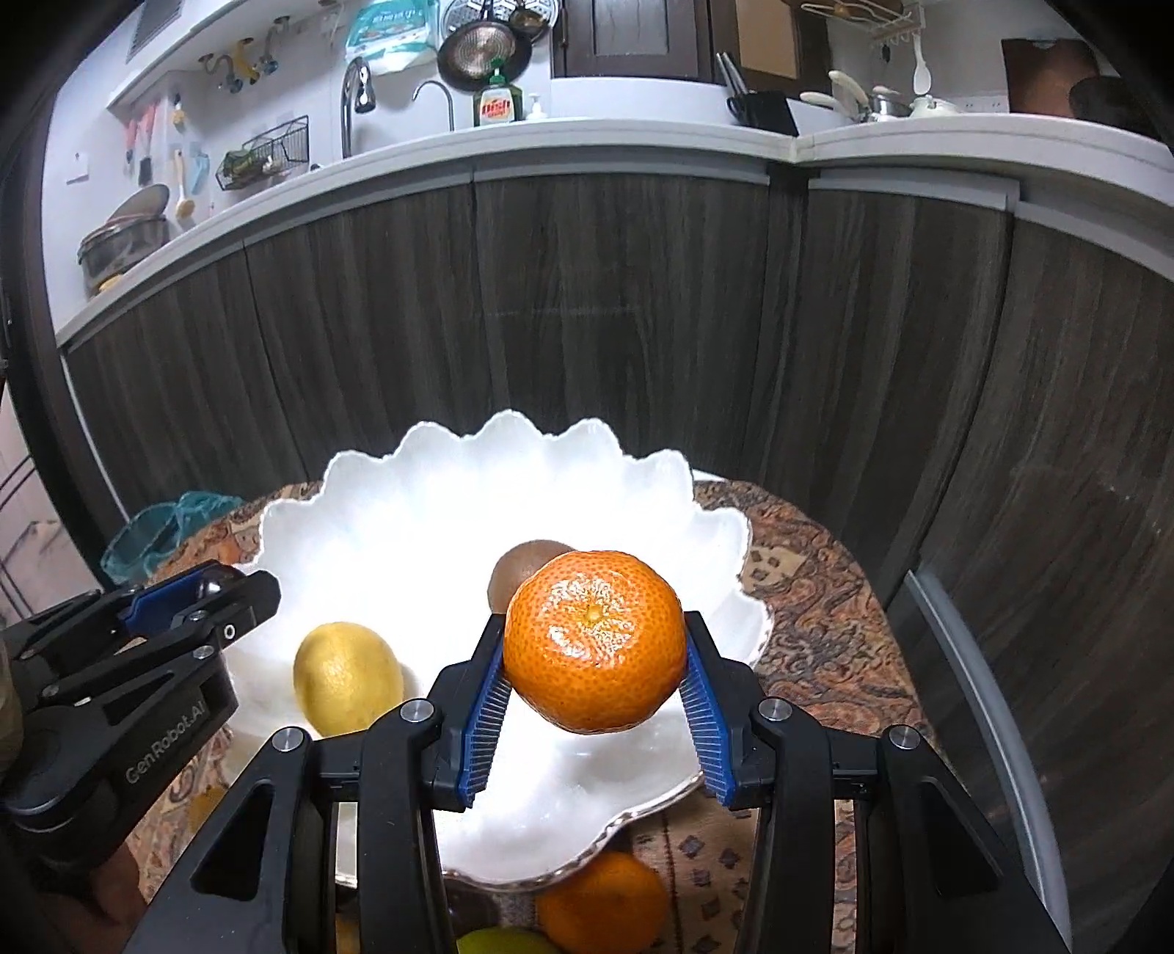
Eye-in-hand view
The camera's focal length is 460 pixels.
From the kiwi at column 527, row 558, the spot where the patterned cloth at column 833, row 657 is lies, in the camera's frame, 16.8 cm to the right, 6.0 cm down and 0.2 cm forward.
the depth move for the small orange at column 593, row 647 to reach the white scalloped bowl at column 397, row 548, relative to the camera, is farther
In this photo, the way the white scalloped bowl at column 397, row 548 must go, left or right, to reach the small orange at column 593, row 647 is right.
